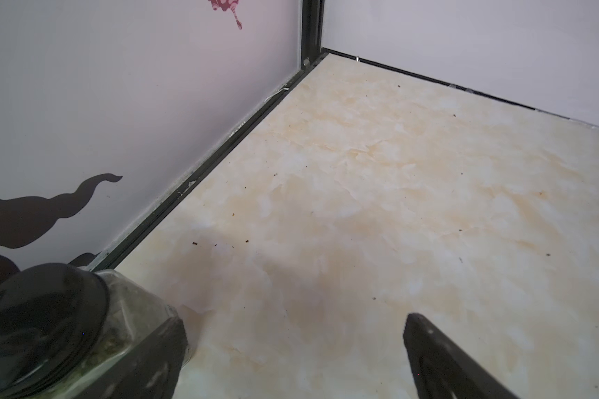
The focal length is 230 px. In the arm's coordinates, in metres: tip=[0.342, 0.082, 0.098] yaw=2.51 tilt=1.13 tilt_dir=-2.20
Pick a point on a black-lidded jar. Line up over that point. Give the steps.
Black-lidded jar: at (46, 325)
Spot straight below the gripper: (292, 359)
Gap right in the picture ≈ -0.087 m
Gap up in the picture ≈ 0.001 m
Picture right, in the arm's axes = (cos(yaw), sin(yaw)) = (cos(2.51), sin(2.51)) = (-0.807, 0.590)
Picture up, in the arm's axes = (-sin(yaw), cos(yaw)) = (-0.590, -0.807)
Move = gap right × picture right + gap up × picture up = -0.087 × (-0.807, 0.590) + 0.001 × (-0.590, -0.807) = (0.070, -0.052) m
Target = tip + move = (0.342, 0.082) + (0.070, -0.052) = (0.412, 0.030) m
Distance to move = √(0.070² + (-0.052)²) = 0.087 m
Already lined up (within 0.02 m)? 0.087 ≥ 0.02, so no
